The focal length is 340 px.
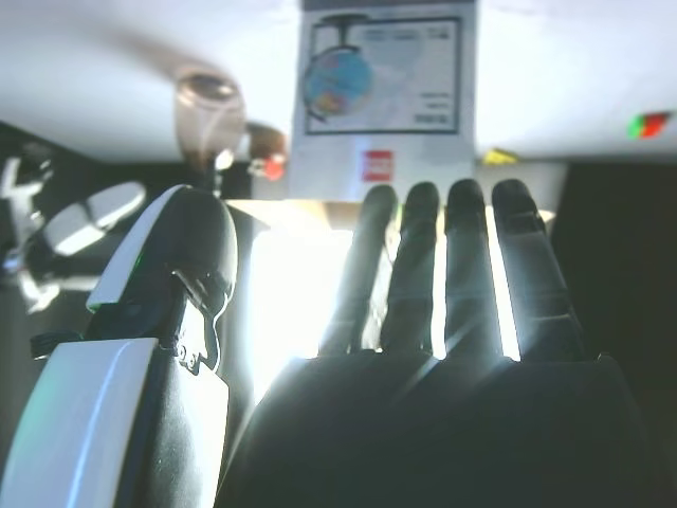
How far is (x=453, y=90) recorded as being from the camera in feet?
0.865

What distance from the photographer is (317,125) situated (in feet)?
0.912

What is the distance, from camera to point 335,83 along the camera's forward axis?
27.8cm

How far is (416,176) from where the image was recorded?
26.5 cm

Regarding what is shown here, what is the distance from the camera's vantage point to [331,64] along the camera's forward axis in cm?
27.9

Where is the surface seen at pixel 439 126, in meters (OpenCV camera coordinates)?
(0.063, -0.104, 0.264)

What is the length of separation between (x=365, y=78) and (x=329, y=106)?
3.7 centimetres

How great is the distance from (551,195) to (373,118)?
525mm

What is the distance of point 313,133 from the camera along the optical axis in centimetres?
27.8

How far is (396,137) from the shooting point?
0.880 feet

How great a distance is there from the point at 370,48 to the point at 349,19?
0.034 meters

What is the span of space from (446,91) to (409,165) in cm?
6.7

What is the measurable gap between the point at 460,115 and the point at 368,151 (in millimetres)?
78

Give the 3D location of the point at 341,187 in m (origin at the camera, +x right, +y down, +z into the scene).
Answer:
(-0.015, -0.056, 0.273)

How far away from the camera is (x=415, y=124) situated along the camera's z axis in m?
0.267

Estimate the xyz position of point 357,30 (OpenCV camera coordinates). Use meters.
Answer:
(-0.002, -0.193, 0.278)

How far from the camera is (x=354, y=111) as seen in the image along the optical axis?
27.4 centimetres

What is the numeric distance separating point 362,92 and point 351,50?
40 millimetres
